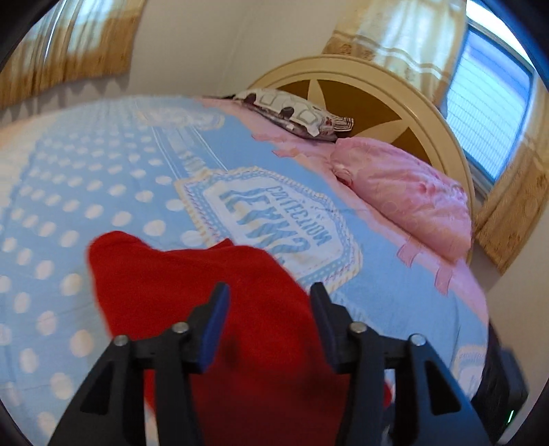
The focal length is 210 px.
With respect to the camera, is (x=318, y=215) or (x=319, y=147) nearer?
(x=318, y=215)

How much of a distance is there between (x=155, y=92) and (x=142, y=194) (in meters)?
1.744

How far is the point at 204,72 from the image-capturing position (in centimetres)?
144.0

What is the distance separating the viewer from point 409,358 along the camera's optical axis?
56 millimetres

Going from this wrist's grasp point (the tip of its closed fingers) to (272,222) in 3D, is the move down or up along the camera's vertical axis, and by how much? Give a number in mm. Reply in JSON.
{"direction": "up", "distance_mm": 55}

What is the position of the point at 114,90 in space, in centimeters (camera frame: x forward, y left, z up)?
(105.8, 125.2, 117.6)

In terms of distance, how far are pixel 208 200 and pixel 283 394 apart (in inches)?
11.71

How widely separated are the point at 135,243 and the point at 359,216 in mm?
474

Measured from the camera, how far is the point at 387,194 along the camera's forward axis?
1.727ft

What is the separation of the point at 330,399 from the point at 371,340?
10.9 centimetres

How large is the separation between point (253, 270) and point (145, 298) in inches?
4.35

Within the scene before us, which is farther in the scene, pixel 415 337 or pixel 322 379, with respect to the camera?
pixel 322 379

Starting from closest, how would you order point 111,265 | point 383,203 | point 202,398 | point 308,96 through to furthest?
1. point 202,398
2. point 111,265
3. point 383,203
4. point 308,96

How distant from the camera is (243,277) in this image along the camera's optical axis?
0.205m

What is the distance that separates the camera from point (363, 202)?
1.817 feet

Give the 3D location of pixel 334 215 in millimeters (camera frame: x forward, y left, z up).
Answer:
(446, -144, 43)

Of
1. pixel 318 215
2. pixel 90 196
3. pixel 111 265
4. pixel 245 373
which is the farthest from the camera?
pixel 318 215

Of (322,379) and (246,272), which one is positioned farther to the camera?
(246,272)

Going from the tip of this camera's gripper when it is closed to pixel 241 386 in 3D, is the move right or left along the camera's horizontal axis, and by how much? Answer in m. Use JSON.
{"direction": "left", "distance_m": 0.020}

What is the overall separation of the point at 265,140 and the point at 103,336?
0.674m

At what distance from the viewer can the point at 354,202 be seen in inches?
20.96

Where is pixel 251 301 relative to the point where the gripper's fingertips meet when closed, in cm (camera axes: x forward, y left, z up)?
(5.5, 1.5, -2.6)

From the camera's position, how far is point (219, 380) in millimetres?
124

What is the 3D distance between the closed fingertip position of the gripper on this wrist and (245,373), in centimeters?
7.1

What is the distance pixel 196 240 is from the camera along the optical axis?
27.0cm

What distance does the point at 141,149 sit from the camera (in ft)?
1.262

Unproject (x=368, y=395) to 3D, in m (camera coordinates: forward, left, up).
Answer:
(0.042, -0.028, -0.046)
